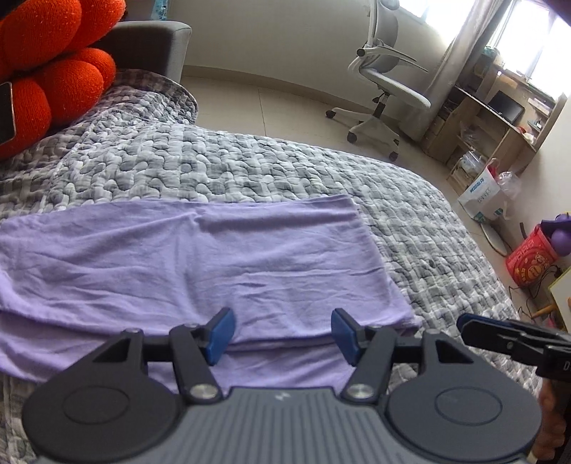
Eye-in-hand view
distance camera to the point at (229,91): 61.0 in
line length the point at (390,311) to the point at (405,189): 9.9 in
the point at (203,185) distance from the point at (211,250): 3.6 in
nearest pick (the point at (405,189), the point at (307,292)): the point at (307,292)
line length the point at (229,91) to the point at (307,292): 70.5 in
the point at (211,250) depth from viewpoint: 7.6 in
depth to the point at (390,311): 8.2 in
